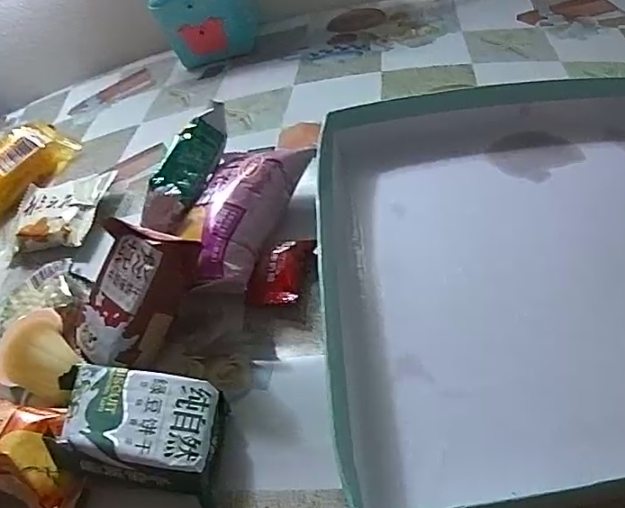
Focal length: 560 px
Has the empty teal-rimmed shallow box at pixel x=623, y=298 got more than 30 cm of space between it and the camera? no
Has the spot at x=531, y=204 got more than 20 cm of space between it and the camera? yes
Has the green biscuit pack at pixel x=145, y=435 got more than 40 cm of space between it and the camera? no
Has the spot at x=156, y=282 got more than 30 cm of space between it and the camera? no
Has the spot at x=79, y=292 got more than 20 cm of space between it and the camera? yes
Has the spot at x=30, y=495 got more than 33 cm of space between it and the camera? no
